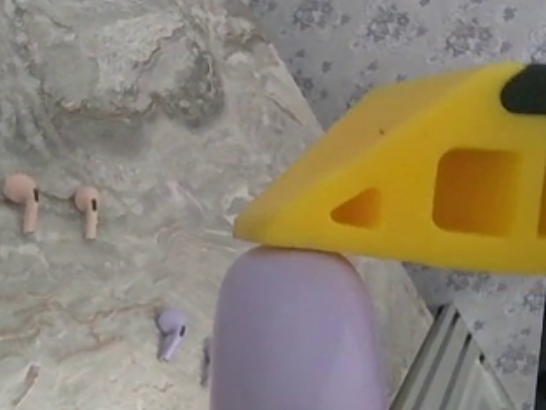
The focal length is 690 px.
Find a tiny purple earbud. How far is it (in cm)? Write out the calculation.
Location: (170, 320)
Edges: (171, 309), (171, 355)
Apparent size = 355 − 309 = 46 px
True size ≈ 2.9 cm
Depth = focal length × true size / apparent size = 690 × 2.9 / 46 = 43.5 cm
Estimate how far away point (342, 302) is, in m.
0.078
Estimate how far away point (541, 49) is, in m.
0.685
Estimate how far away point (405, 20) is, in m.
0.727
